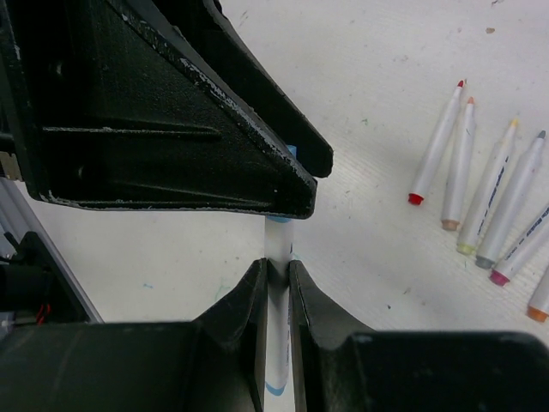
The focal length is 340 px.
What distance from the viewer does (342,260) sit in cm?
30.6

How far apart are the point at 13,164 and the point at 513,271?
290 millimetres

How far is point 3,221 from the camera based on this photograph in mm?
587

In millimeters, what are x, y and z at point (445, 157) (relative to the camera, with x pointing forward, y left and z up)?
(281, -137, 45)

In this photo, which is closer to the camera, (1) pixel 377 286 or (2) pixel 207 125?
(2) pixel 207 125

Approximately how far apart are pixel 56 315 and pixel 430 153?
50.9 centimetres

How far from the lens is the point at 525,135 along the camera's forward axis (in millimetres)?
258

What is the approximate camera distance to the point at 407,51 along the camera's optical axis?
31.2cm

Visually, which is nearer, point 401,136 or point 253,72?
point 253,72

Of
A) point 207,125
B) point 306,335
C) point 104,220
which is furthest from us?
point 104,220

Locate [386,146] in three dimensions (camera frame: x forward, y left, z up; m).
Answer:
(0.306, -0.095, 0.059)

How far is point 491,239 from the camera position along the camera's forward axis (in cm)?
24.8

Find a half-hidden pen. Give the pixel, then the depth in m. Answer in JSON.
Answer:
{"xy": [278, 239], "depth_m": 0.137}

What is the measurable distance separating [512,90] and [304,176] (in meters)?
0.259

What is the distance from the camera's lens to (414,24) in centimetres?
31.4

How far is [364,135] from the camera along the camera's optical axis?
1.041 feet

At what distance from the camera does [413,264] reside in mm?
279

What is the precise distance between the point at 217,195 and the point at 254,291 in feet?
0.105
